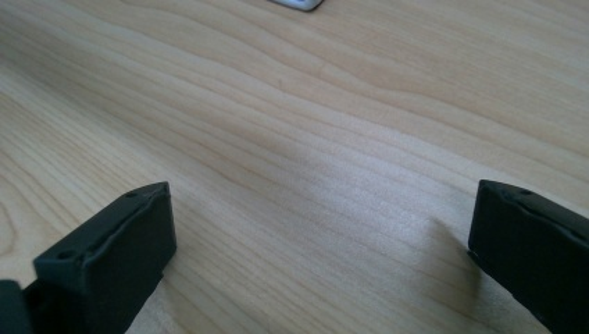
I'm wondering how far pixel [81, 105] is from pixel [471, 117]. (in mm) Somewhere around 158 mm.
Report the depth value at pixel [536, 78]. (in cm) Estimated at 13.2 cm.
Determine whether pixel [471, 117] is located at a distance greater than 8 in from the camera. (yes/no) No.
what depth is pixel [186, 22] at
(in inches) Its depth is about 5.7 in.
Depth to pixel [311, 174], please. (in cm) 10.9 cm or so.
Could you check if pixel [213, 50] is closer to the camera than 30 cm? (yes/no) Yes.
